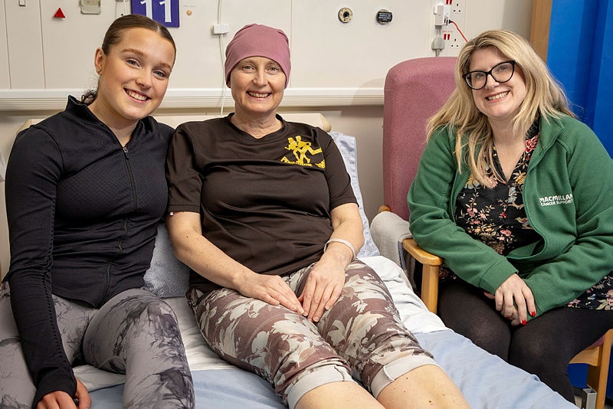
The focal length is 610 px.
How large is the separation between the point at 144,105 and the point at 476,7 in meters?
1.89

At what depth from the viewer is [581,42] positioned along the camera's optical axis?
254cm

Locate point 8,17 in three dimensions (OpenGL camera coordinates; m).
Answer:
(-1.16, 0.73, -2.37)

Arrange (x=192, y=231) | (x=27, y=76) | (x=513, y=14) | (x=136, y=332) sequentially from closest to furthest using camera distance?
(x=136, y=332) → (x=192, y=231) → (x=27, y=76) → (x=513, y=14)

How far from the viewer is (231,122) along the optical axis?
200cm

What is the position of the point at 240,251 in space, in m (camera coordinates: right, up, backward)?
(-0.19, -0.14, -1.80)

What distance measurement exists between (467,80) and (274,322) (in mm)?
1094

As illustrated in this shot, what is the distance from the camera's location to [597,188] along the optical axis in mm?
1881

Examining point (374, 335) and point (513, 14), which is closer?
point (374, 335)

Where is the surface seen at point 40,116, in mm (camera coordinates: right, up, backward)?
(-1099, 365, -2508)

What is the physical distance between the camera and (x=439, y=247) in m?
2.01

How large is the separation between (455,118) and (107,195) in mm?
1204

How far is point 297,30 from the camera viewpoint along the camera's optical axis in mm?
2697

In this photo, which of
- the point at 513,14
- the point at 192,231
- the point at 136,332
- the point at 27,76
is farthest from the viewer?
the point at 513,14

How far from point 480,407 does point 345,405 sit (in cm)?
36

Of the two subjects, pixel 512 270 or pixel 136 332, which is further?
pixel 512 270

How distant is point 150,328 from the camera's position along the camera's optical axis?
4.76 ft

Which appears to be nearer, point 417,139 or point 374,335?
point 374,335

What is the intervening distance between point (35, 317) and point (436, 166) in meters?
1.33

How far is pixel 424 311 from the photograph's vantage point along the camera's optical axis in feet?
6.31

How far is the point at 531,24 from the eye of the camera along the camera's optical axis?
2.90m

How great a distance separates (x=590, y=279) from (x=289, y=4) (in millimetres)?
1655

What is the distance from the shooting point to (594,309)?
1.92 meters
